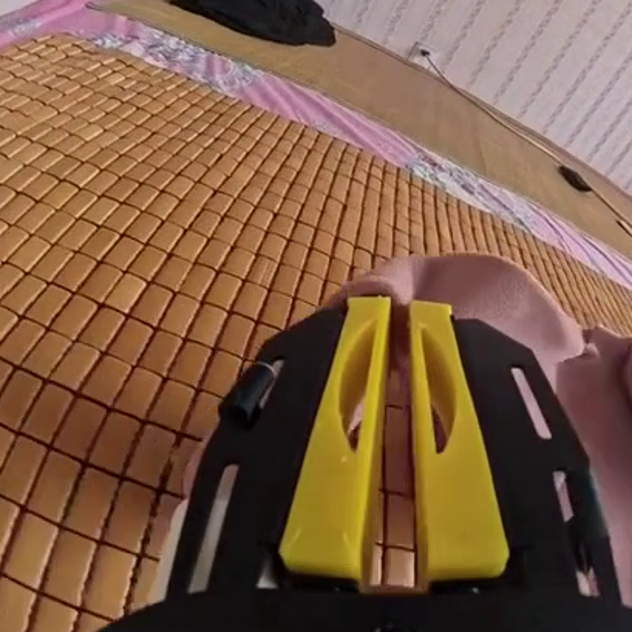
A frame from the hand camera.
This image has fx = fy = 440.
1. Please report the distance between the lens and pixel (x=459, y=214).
73.2 centimetres
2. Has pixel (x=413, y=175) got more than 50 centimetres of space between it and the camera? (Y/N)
Y
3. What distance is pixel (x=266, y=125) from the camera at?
67.7 centimetres
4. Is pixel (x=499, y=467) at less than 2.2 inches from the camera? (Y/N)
N
